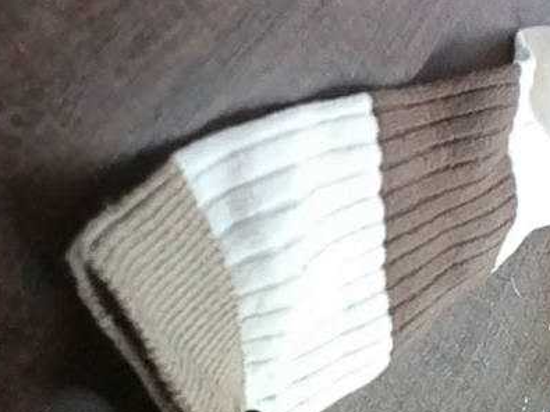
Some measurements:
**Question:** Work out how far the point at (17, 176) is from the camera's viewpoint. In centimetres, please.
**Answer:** 6.6 cm from the camera.

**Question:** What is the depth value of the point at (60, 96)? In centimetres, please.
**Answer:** It's roughly 6.8 cm from the lens.

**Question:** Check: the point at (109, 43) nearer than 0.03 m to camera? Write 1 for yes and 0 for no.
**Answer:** 0

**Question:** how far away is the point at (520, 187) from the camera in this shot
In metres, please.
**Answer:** Roughly 0.154 m.

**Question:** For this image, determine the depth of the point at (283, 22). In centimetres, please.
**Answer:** It's about 9.2 cm away.

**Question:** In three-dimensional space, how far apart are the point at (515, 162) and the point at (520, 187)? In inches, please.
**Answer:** Approximately 0.4 in.

